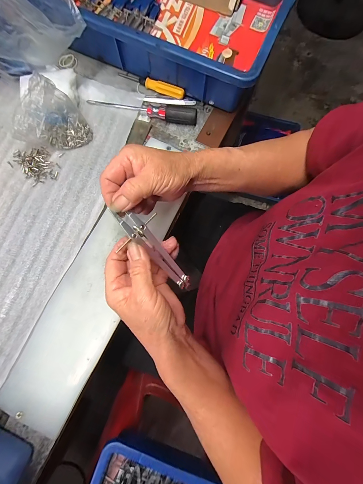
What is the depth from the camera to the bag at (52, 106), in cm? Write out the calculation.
Edge pixels: (12, 131), (92, 131)
True span across the line of sight ≈ 11.2 cm
Apparent span = 92 − 12 = 80 px
Focal length ≈ 210 px
Distance from the camera = focal length × true span / apparent span = 210 × 11.2 / 80 = 29.4 cm
